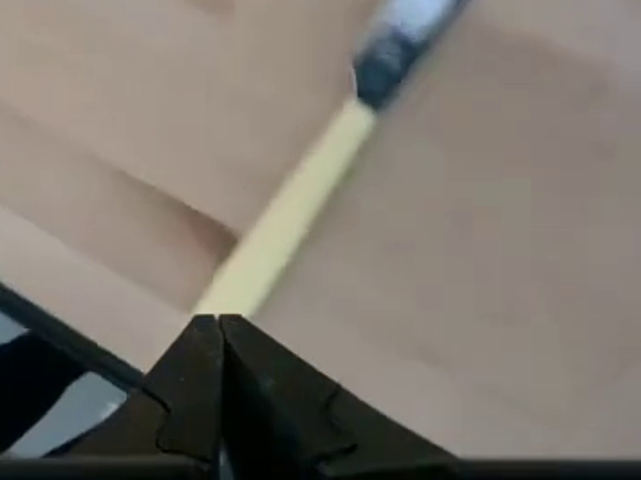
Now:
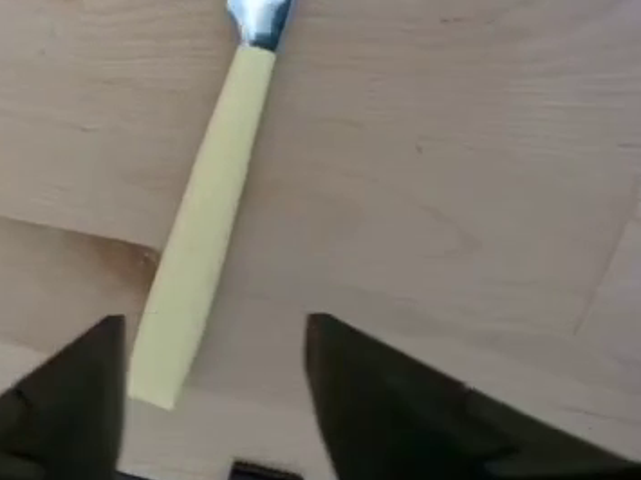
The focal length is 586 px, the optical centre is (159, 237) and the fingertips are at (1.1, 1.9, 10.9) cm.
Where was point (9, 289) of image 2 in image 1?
[115, 227]
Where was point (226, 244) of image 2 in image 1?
[296, 248]
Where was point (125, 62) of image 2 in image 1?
[249, 78]
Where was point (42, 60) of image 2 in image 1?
[185, 57]
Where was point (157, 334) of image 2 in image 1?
[226, 300]
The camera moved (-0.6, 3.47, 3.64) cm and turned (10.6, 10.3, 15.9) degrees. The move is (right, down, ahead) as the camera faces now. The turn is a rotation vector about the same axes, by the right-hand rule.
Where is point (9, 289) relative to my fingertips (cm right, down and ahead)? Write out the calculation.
Match in image 1: (115, 227)
Lens distortion: small
Without the rotation = (115, 227) rotated by (-10.6, -10.3, -15.9) degrees = (20, 365)
Parallax in y = 365 - 289 = 76 px
Pixels from centre = 365 - 237 = 128 px
Depth = (focal length * move down - pixels from centre * move ahead) / parallax = (586 * 3.47 - 128 * 3.64) / 76 = (2033.42 - 465.92) / 76 = 1567.5 / 76 = 20.6 cm
Right of the camera = (x - centre x) * depth / focal length = (9 - 159) * 20.6 / 586 = -5.3 cm
Down from the camera = (y - centre y) * depth / focal length = (289 - 237) * 20.6 / 586 = 1.8 cm
From the fingertips = (right, down, depth) - fingertips = (-5.3, 1.8, 20.6) - (1.1, 1.9, 10.9) = (-6.4, -0.1, 9.7) cm
If I closed now, would that point be between the fingertips? no
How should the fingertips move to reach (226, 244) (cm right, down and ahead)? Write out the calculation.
Match in image 1: (296, 248)
Lens distortion: small
Without the rotation = (296, 248) rotated by (-10.6, -10.3, -15.9) degrees = (203, 332)
Parallax in y = 332 - 244 = 88 px
Pixels from centre = 332 - 237 = 95 px
Depth = (focal length * move down - pixels from centre * move ahead) / parallax = (586 * 3.47 - 95 * 3.64) / 88 = (2033.42 - 345.8) / 88 = 1687.62 / 88 = 19.2 cm
Right of the camera = (x - centre x) * depth / focal length = (226 - 159) * 19.2 / 586 = 2.2 cm
Down from the camera = (y - centre y) * depth / focal length = (244 - 237) * 19.2 / 586 = 0.2 cm
From the fingertips = (right, down, depth) - fingertips = (2.2, 0.2, 19.2) - (1.1, 1.9, 10.9) = (1.1, -1.7, 8.3) cm
If I closed now, would that point be between the fingertips? no
